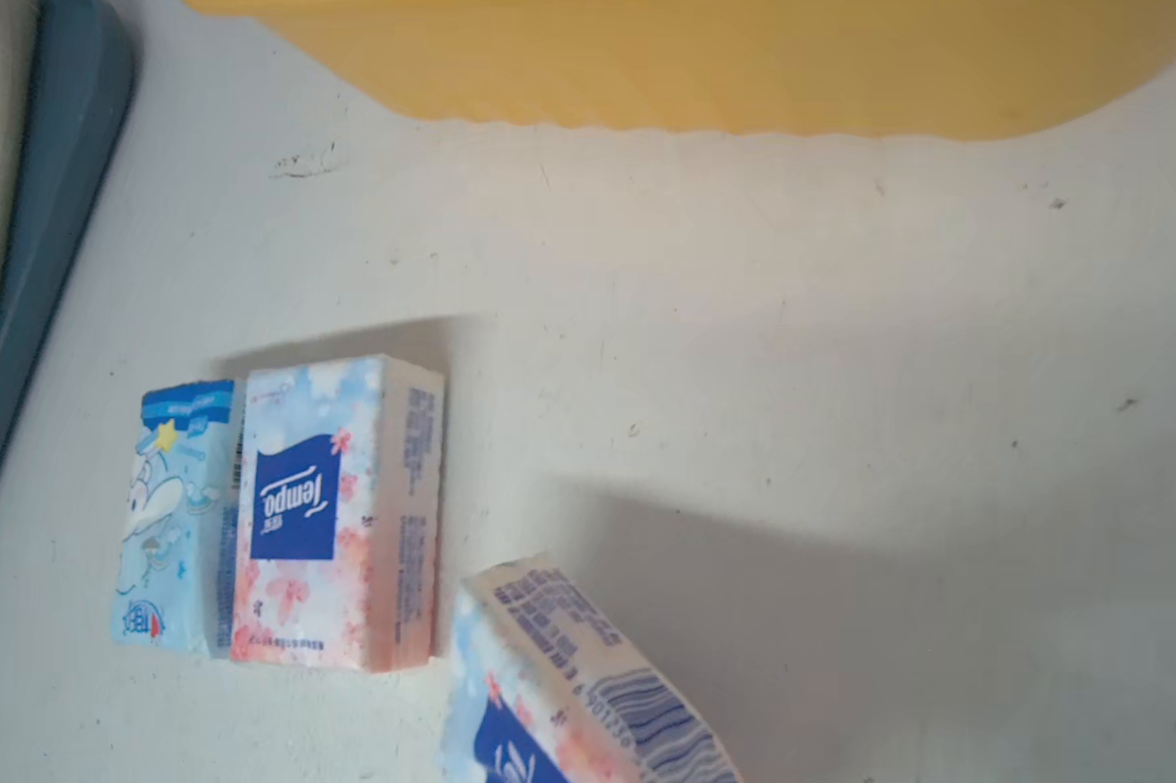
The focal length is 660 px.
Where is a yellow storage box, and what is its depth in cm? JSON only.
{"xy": [664, 54], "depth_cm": 12.5}
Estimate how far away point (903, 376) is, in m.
0.139
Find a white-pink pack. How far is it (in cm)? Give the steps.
Position in the image: (303, 518)
Opposite edges: (238, 506), (436, 517)
Span in pixels = sqrt((436 - 238)^2 + (517 - 506)^2) = 198 px
Real span: about 5.3 cm
Distance from the camera = focal length * real span / span in pixels = 660 * 5.3 / 198 = 17.7 cm
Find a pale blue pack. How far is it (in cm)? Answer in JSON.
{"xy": [174, 518], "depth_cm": 18.3}
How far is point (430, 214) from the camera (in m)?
0.197
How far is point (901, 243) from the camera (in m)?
0.142
